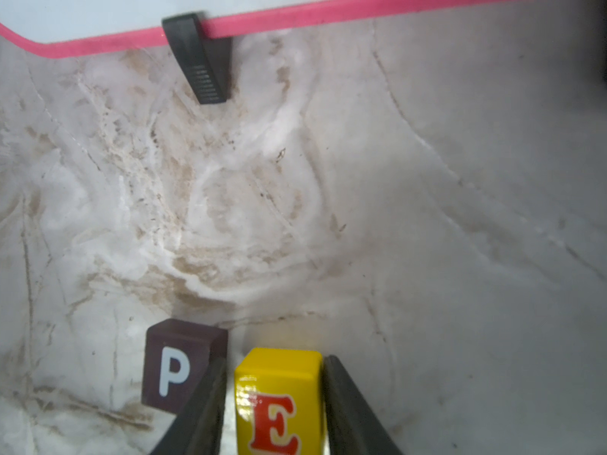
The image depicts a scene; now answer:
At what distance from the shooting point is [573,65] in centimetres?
9.1

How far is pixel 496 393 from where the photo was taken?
9.1 cm

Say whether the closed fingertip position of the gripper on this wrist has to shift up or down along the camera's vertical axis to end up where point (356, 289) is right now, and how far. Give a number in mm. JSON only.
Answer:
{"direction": "up", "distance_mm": 28}

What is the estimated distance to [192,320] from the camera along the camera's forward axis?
11.0 cm

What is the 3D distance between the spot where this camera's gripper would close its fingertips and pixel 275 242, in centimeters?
4.6

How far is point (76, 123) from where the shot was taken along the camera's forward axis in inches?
4.97

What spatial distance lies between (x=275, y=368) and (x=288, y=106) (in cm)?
9.4

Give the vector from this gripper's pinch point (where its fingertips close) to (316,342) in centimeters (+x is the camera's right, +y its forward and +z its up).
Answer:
(1.5, 0.6, 0.9)

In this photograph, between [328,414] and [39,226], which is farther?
[39,226]

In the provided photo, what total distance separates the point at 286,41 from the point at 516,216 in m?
0.10

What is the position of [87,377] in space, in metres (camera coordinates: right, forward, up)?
(-0.110, 0.118, -0.071)

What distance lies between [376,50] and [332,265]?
79mm

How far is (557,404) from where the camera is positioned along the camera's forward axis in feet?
0.29

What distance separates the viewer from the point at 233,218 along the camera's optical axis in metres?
0.11

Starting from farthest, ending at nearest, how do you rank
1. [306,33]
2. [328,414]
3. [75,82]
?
[75,82] > [306,33] > [328,414]

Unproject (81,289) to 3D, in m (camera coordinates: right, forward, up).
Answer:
(-0.116, 0.121, -0.030)

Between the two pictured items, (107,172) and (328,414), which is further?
(107,172)

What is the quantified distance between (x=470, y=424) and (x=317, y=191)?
0.296ft

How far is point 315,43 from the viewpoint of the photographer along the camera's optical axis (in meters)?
0.11

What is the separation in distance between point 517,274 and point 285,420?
0.285ft

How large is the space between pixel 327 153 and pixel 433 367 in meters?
0.08

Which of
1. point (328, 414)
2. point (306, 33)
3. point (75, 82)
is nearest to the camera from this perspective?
point (328, 414)

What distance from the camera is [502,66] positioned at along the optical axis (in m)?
0.10

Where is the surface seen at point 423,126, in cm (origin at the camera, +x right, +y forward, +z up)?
(4.3, 9.8, 3.4)

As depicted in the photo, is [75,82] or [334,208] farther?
[75,82]

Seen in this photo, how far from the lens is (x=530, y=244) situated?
91 millimetres

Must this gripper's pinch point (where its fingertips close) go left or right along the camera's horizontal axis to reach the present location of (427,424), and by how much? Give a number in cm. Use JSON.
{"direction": "right", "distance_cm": 5.2}
